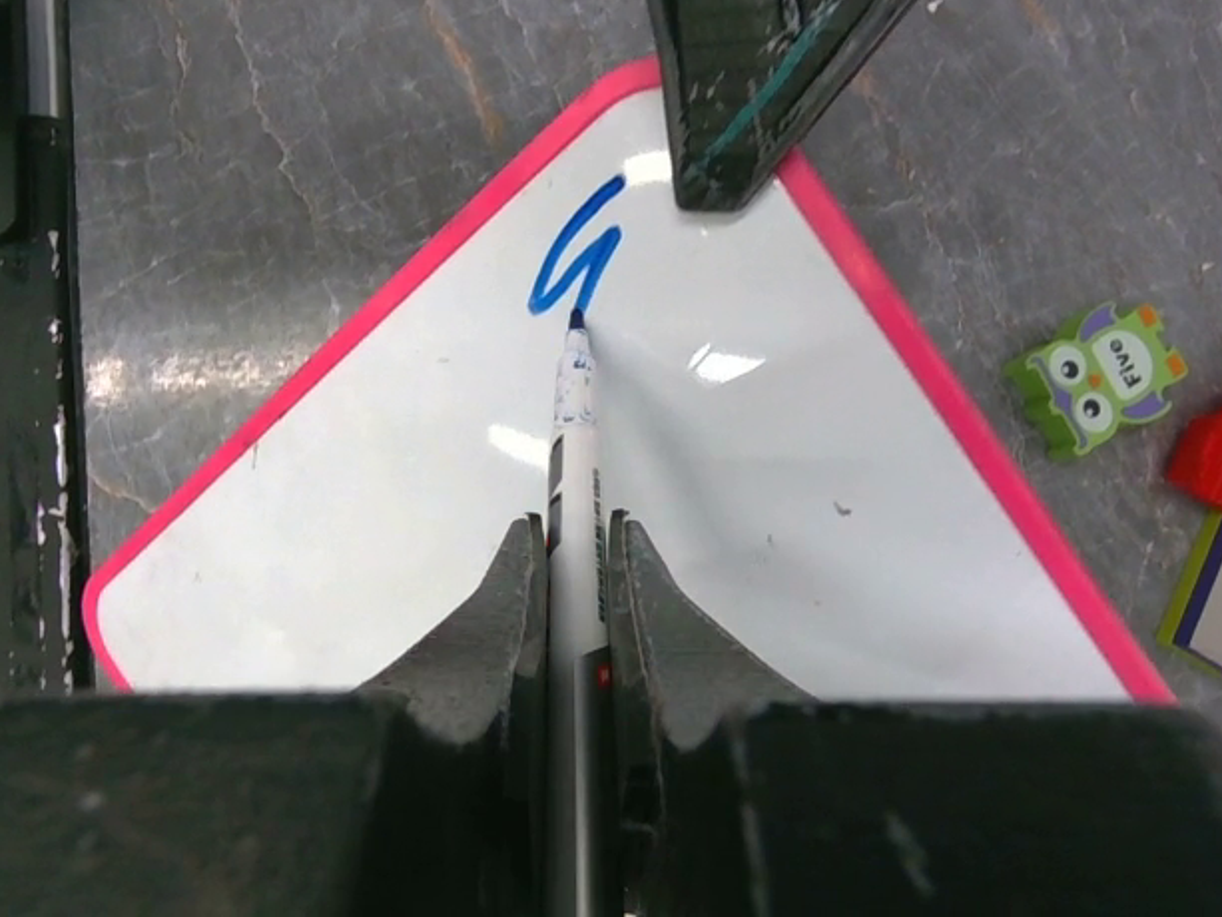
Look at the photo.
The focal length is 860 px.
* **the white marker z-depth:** 14.8 cm
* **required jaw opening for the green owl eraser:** 6.8 cm
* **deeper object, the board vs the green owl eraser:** the green owl eraser
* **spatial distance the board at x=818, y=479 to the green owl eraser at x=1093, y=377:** 26.1 cm
